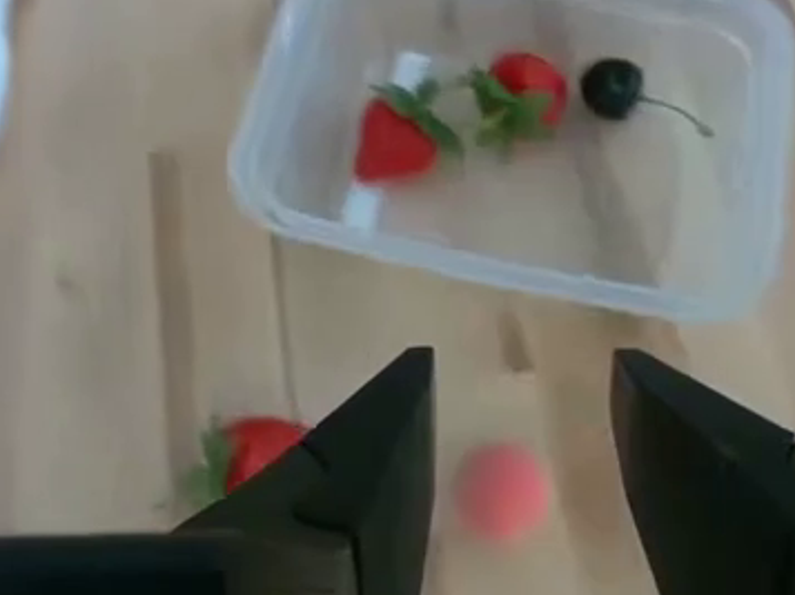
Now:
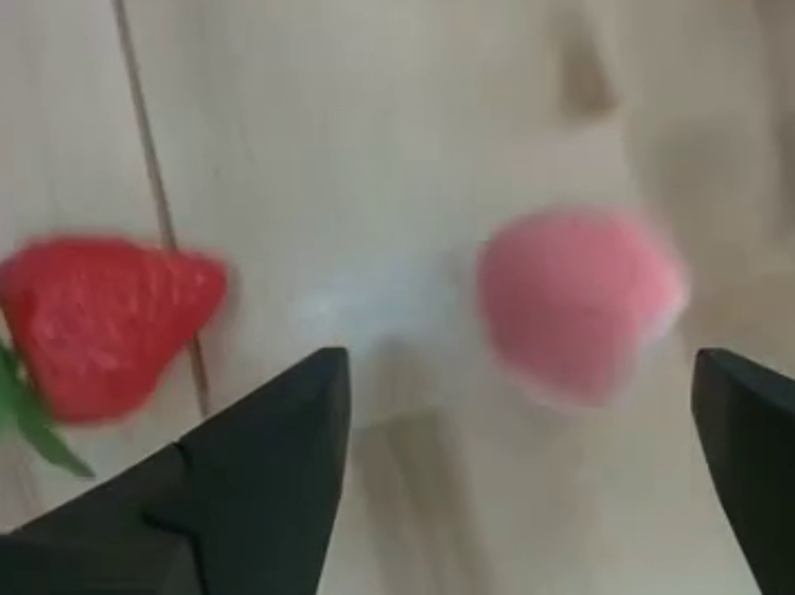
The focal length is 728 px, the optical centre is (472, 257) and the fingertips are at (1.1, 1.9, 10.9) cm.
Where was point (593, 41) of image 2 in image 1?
[521, 331]
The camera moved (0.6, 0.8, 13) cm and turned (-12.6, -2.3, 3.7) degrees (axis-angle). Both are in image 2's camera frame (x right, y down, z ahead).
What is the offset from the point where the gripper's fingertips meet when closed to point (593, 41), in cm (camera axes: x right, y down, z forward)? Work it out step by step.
Match in image 1: (521, 331)
Lens distortion: small
With the camera's turn undone = (521, 331) rotated by (12.6, 2.3, -3.7) degrees = (550, 166)
Parallax in y = 166 − 41 = 125 px
Pixels from centre = 166 − 257 = -91 px
Depth = (focal length × move down − pixels from centre × move ahead) / parallax = (728 × 0.8 − (-91) × 13) / 125 = (582.4 − (-1183)) / 125 = 1765.4 / 125 = 14.1 cm
Right of the camera = (x − centre x) × depth / focal length = (593 − 472) × 14.1 / 728 = 2.3 cm
Down from the camera = (y − centre y) × depth / focal length = (41 − 257) × 14.1 / 728 = -4.2 cm
Offset = (right, down, depth) − fingertips = (2.3, -4.2, 14.1) − (1.1, 1.9, 10.9) = (1.2, -6.1, 3.2) cm
Between the fingers? no
